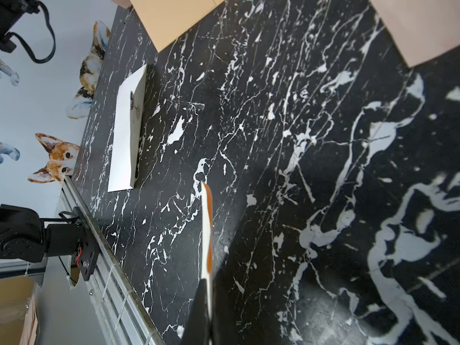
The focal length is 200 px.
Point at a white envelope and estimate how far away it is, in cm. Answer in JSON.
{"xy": [136, 86], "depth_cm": 32.5}
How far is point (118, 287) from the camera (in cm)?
31.2
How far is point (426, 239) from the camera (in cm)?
10.4
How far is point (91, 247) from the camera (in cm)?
38.5
